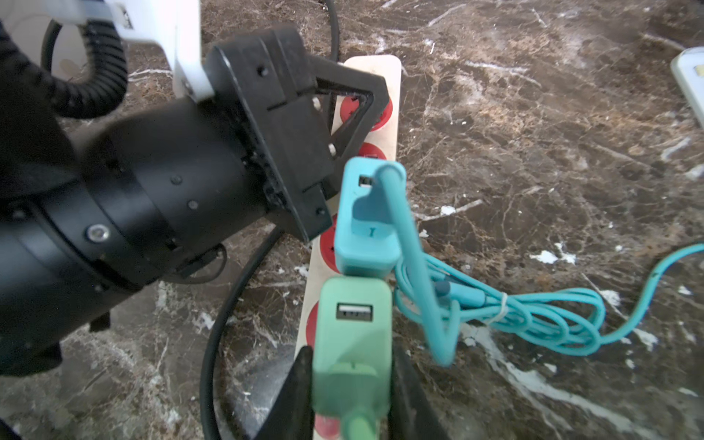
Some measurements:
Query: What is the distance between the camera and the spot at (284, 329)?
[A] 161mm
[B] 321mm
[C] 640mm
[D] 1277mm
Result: [A]
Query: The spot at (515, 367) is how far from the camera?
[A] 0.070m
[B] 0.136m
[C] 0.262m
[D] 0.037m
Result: [B]
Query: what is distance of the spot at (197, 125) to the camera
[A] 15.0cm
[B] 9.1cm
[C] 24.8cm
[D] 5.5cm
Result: [B]
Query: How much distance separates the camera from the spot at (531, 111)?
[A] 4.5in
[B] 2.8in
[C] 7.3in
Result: [C]
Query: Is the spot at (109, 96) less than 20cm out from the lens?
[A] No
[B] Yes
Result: [B]
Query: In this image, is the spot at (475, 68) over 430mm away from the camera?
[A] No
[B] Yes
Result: [A]
